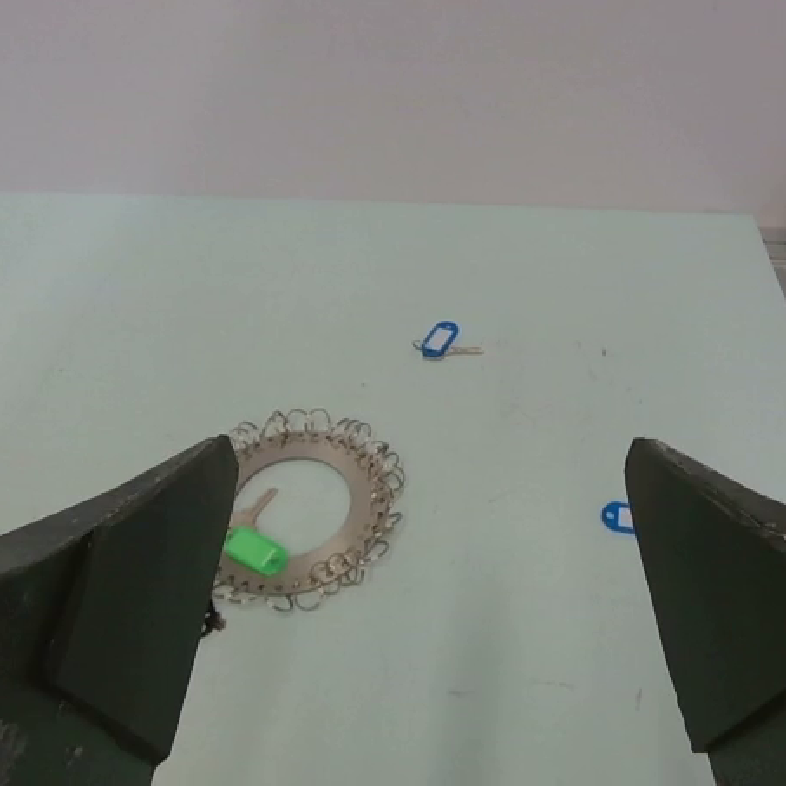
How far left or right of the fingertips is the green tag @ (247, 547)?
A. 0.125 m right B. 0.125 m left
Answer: B. 0.125 m left
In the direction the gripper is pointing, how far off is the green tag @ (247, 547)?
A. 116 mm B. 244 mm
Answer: A. 116 mm
